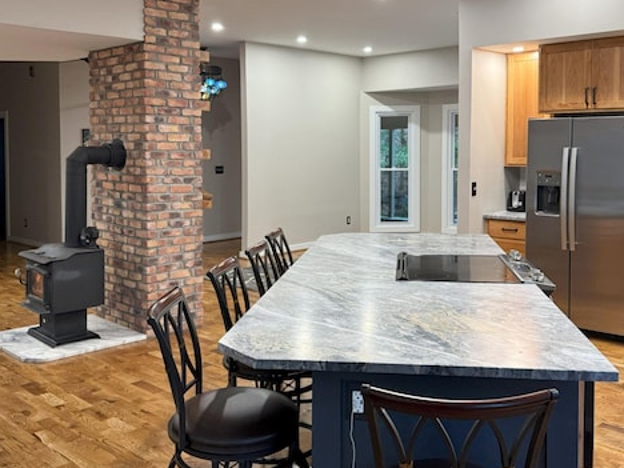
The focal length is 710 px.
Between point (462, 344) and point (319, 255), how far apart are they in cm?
179

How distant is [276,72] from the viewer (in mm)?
9320

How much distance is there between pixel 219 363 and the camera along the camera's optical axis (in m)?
5.00

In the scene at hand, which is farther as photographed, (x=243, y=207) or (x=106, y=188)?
(x=243, y=207)

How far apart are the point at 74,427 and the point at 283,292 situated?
1.72m

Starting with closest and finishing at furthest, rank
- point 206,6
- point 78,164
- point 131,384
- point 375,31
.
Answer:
point 131,384 → point 78,164 → point 206,6 → point 375,31

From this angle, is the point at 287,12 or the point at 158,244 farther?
the point at 287,12

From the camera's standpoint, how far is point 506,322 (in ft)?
7.63

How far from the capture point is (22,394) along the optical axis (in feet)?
14.3

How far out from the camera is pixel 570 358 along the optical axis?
6.27 feet

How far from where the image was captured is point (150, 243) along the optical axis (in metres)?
5.52

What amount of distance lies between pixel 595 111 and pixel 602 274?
1.24 metres

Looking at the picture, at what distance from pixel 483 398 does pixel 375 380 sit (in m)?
0.31

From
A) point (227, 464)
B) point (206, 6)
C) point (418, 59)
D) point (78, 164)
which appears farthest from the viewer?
point (418, 59)

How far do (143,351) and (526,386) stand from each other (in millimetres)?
3802

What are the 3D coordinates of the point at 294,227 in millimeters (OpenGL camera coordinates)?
(-245, 90, -9700)

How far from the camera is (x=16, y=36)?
5367mm

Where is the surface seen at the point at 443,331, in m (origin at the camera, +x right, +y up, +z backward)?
(0.42, -0.31, -2.22)

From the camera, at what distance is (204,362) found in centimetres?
499

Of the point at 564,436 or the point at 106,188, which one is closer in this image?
the point at 564,436

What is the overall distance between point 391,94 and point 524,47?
4758 millimetres

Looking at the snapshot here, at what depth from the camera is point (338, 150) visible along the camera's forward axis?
405 inches

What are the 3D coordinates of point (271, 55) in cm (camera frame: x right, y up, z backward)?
(-52, 231, -924)
